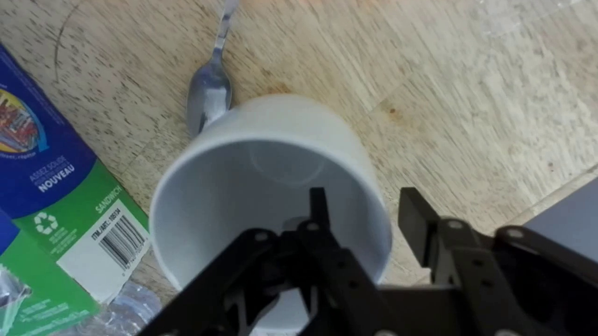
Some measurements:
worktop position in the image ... [467, 116]
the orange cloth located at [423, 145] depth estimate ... orange cloth not found
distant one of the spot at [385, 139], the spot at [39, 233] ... the spot at [385, 139]
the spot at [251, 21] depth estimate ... 0.196 meters
